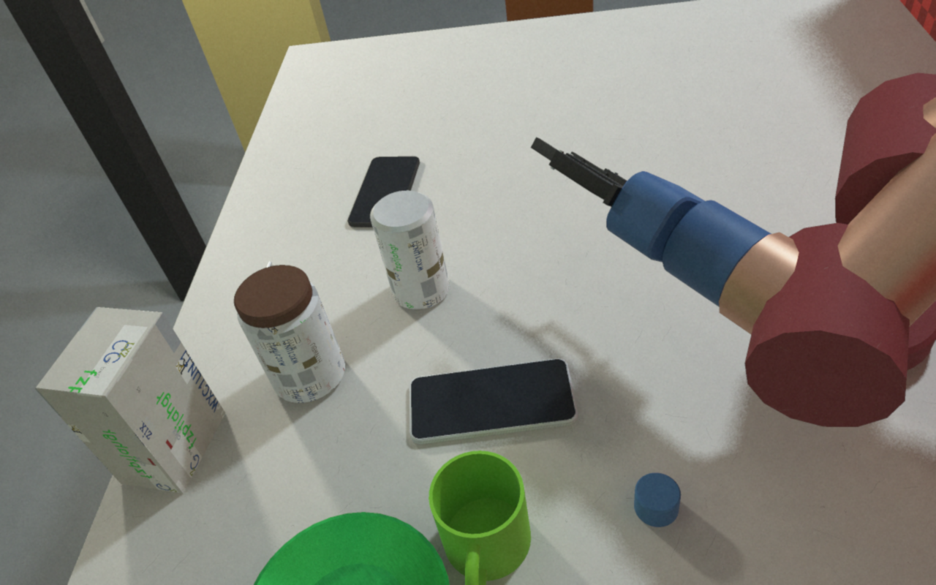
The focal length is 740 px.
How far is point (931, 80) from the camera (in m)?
0.588
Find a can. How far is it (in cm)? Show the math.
Location: (411, 248)
Edge pixels: (397, 191), (422, 309)
Size in pixels = sqrt((422 - 397)**2 + (309 - 191)**2) = 121 px
Physical size ~ 13.2 cm
Depth = focal length * physical size / size in pixels = 740 * 13.2 / 121 = 80.7 cm
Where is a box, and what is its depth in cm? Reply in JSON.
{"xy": [134, 398], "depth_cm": 62.0}
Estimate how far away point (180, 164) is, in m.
2.699
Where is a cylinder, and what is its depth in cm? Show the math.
Location: (657, 499)
Edge pixels: (657, 472), (657, 526)
Size in pixels = 526 - 472 = 54 px
Physical size ~ 4.3 cm
Depth = focal length * physical size / size in pixels = 740 * 4.3 / 54 = 58.9 cm
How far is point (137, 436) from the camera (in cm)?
62.7
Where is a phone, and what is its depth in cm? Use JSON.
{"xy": [382, 184], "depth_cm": 98.4}
